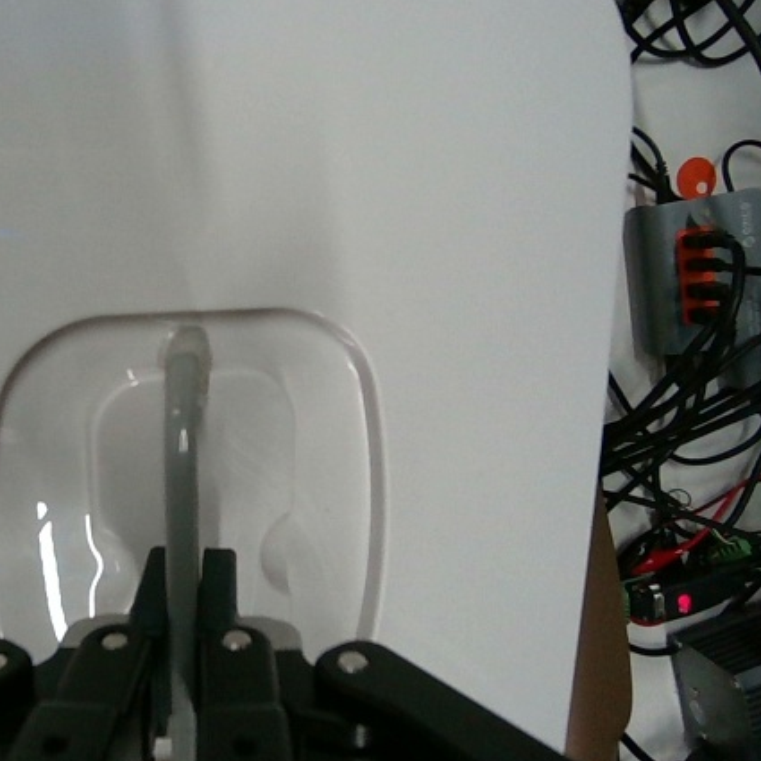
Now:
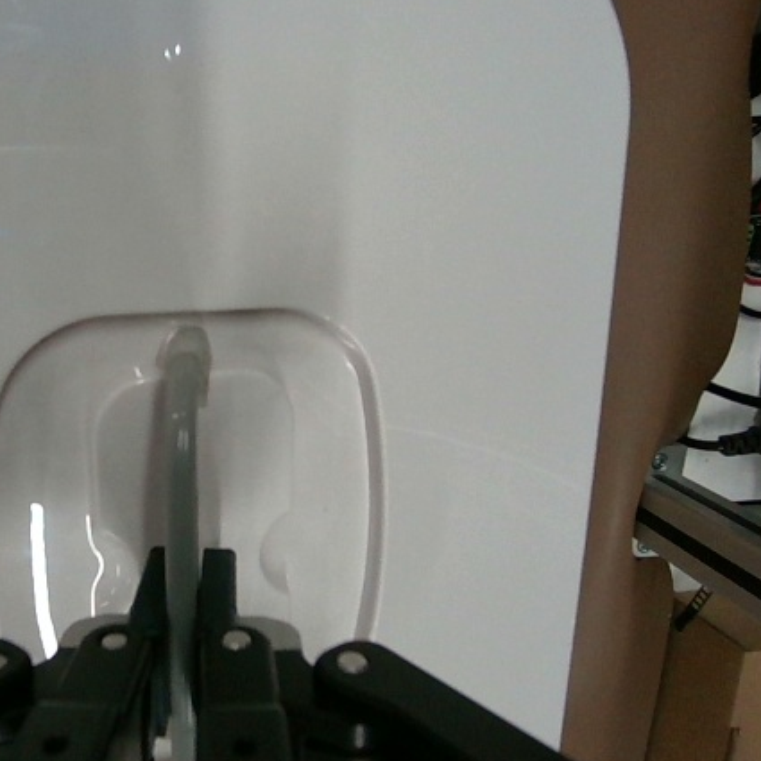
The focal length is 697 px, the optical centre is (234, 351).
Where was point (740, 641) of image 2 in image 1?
out of view
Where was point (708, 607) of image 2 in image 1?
out of view
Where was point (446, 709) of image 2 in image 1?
on the gripper
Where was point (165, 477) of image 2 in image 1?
moved
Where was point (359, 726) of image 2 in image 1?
on the gripper
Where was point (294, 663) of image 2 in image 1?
on the gripper
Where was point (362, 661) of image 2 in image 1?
on the gripper
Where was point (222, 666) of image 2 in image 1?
on the gripper
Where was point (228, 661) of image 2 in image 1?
on the gripper
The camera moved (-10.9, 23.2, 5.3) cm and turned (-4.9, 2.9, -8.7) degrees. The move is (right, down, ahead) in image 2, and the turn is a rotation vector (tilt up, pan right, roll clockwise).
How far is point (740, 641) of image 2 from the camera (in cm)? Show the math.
Match in image 1: out of view, so can't triangulate
Estimated depth: about 44.7 cm
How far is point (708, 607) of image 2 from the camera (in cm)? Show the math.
Match in image 1: out of view, so can't triangulate
Estimated depth: about 47.1 cm
